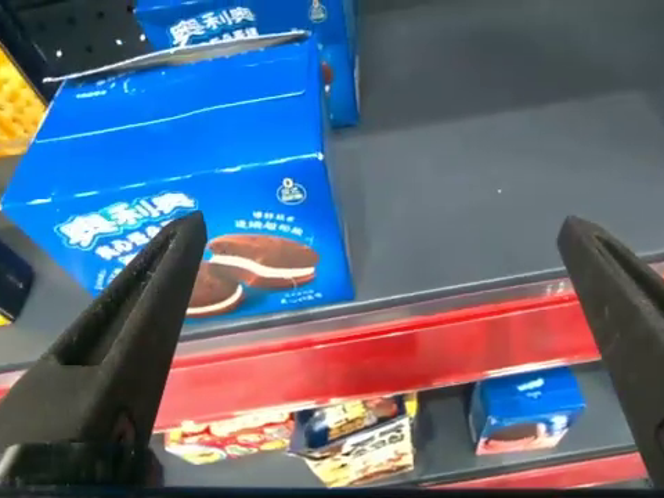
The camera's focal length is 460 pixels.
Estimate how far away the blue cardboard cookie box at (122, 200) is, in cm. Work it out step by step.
True size ~ 10.7 cm
Edge pixels: (10, 218), (326, 170)
Apparent size = sqrt((326 - 10)**2 + (218 - 170)**2) = 320 px
Distance = focal length * true size / apparent size = 460 * 10.7 / 320 = 15.4 cm
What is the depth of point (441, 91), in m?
0.291
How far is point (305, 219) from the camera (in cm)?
16.2
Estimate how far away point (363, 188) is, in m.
0.251
